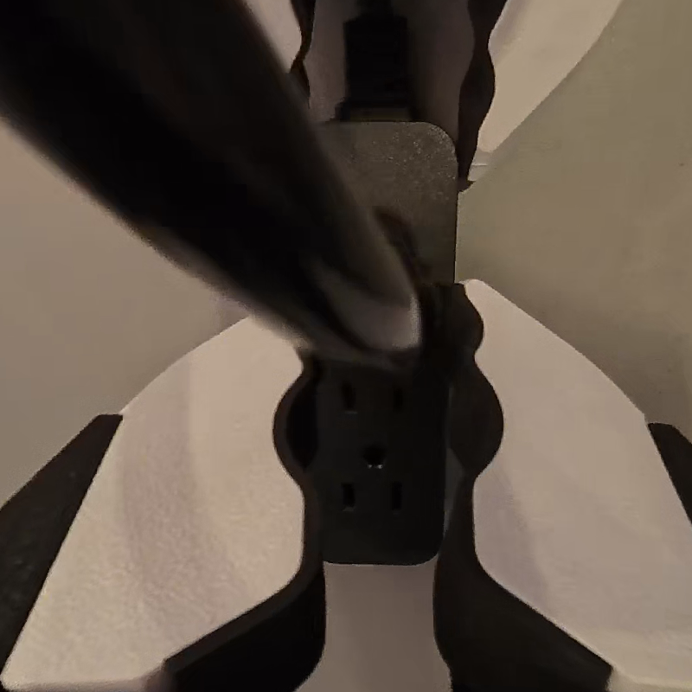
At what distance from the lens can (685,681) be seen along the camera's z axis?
0.202 feet

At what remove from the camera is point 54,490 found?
0.085 m

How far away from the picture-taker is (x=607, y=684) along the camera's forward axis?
2.43 inches

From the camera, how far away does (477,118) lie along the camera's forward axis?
0.464 feet

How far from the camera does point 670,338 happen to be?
0.625 ft

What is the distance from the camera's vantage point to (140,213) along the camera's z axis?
0.117 feet

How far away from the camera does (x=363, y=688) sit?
236 millimetres
